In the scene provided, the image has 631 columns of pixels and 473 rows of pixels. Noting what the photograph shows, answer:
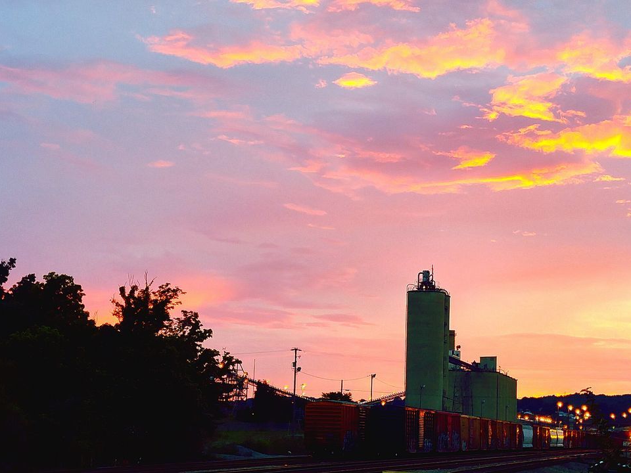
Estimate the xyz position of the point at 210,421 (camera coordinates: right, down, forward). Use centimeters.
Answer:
(-723, 1270, 5778)

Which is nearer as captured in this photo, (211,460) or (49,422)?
(49,422)

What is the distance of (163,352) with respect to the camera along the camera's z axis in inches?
2232

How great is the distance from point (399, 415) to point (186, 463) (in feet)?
53.6

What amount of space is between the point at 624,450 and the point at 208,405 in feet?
93.9

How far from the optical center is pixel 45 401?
5111 cm

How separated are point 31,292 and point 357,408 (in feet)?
105

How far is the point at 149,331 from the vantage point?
194 ft

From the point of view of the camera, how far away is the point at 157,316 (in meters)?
62.1

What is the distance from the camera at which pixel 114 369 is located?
56.0m

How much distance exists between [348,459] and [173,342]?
14809 millimetres

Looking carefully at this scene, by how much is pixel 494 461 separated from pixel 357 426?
1193 cm

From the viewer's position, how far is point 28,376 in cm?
5178

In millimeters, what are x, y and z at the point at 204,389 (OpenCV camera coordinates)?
(-8235, 11427, 62689)

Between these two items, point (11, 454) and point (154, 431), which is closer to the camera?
point (11, 454)

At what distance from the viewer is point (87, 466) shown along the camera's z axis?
1831 inches

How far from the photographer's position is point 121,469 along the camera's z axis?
3879 centimetres

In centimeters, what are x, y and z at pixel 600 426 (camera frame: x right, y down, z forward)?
(1085, 722, 3156)

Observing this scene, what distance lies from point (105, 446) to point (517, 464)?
2585 cm

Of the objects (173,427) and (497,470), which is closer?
(497,470)

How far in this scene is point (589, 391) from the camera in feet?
96.9
